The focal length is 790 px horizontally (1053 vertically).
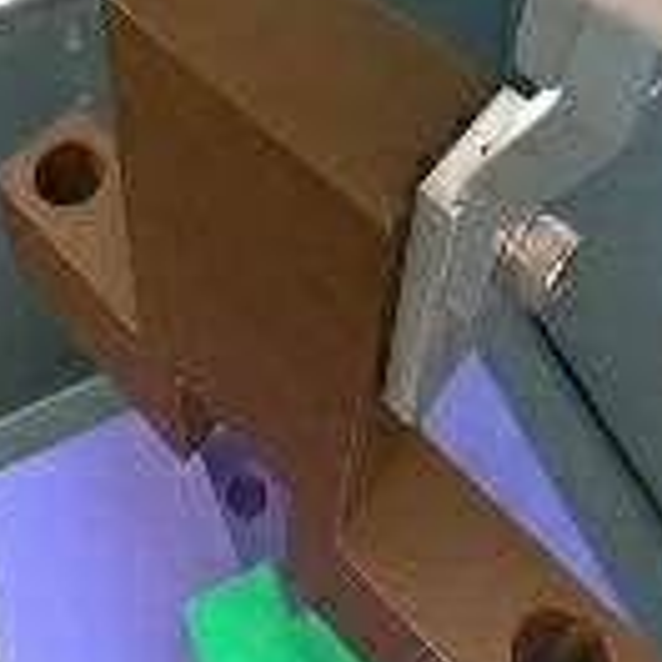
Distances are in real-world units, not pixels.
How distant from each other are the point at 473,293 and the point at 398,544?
6.5 centimetres

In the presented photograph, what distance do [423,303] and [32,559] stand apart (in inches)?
9.39

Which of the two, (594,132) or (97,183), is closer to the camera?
(594,132)

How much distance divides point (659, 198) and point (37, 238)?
32.5 cm

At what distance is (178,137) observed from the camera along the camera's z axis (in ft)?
0.431

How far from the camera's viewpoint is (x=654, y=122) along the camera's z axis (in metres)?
0.422

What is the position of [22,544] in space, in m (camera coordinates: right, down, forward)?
(-0.126, 0.065, 0.304)

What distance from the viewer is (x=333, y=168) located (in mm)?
112

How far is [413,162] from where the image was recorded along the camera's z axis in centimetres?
11.4

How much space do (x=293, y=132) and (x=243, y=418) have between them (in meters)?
0.064

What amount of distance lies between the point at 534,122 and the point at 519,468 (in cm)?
25.7

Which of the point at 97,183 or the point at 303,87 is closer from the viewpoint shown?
the point at 303,87

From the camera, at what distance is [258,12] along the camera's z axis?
128 millimetres

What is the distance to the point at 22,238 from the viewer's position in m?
0.205

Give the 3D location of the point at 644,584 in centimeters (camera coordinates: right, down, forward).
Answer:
(14.8, 9.1, 38.4)

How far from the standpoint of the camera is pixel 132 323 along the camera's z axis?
18.5 centimetres

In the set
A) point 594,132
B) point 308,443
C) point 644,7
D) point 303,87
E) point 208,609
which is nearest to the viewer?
point 644,7

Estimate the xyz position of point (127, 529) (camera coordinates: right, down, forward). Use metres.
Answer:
(-0.084, 0.061, 0.313)

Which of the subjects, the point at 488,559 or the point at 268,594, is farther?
the point at 268,594

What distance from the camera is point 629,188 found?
42.6cm

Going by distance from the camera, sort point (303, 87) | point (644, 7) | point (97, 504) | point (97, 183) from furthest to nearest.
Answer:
point (97, 504)
point (97, 183)
point (303, 87)
point (644, 7)

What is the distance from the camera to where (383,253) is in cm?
11.1
